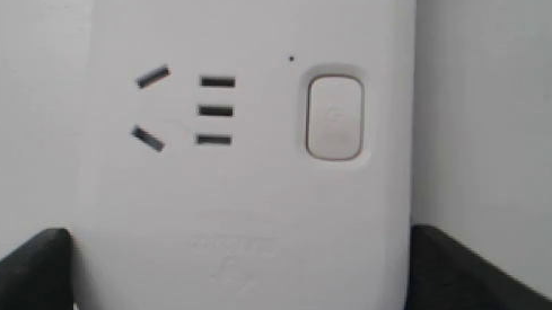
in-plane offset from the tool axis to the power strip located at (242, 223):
Right: 0mm / up: 17mm
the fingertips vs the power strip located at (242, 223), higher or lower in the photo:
Lower
